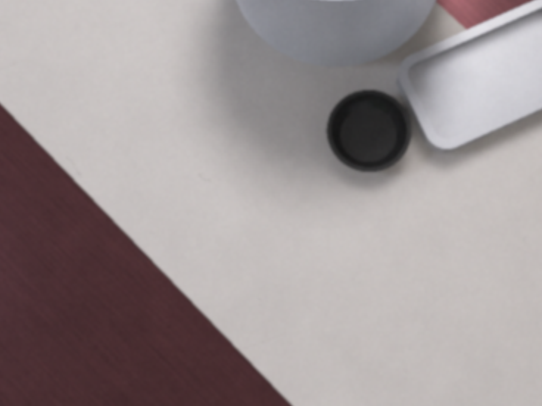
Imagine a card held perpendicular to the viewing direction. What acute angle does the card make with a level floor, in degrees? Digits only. 11
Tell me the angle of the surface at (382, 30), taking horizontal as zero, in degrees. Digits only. 87
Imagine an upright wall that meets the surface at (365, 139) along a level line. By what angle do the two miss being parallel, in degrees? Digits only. 90
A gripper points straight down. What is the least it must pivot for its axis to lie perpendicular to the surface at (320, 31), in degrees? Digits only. 88
